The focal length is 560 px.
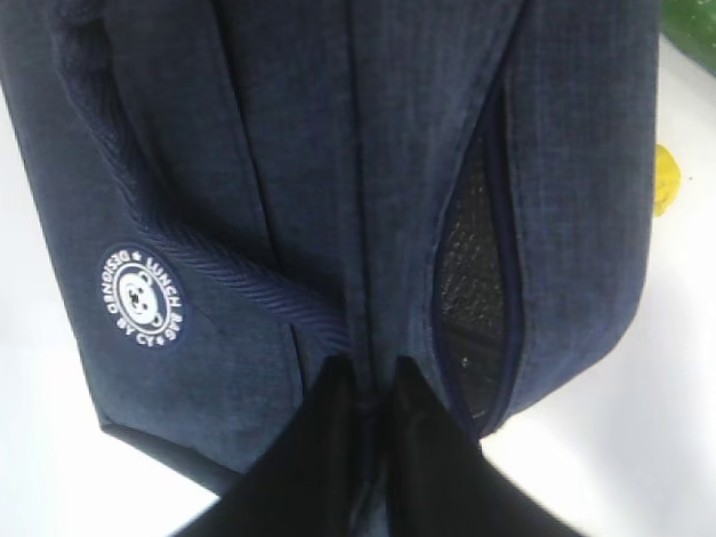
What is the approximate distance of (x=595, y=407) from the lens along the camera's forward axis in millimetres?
352

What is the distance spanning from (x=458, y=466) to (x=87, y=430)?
304 mm

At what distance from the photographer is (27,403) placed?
31.8 centimetres

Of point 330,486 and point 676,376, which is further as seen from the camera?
point 676,376

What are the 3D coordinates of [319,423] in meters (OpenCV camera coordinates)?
(-0.006, 0.024, 0.090)

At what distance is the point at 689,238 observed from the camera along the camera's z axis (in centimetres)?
33.6

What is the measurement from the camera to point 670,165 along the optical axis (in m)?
0.31

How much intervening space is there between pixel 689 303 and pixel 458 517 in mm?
336

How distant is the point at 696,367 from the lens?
13.89 inches

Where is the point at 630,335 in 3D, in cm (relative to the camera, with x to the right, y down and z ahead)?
(16.5, 4.0, 34.5)

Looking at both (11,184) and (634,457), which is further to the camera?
(634,457)

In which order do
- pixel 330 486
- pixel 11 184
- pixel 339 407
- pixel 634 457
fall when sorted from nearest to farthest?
pixel 330 486 → pixel 339 407 → pixel 11 184 → pixel 634 457

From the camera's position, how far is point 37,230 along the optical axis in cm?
30.2

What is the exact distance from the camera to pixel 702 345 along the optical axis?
0.35 m

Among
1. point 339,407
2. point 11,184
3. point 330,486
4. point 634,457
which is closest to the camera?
point 330,486

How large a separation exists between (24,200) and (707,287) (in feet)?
1.29

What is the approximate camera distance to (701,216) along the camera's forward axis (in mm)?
335

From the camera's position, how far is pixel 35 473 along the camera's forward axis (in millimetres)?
326

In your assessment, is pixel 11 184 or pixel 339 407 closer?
pixel 339 407

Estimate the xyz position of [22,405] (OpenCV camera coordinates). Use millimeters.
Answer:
(-187, 76, 318)

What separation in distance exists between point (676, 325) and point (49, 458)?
14.81 inches

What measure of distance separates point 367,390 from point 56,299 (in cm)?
26.5

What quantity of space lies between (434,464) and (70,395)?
299 millimetres
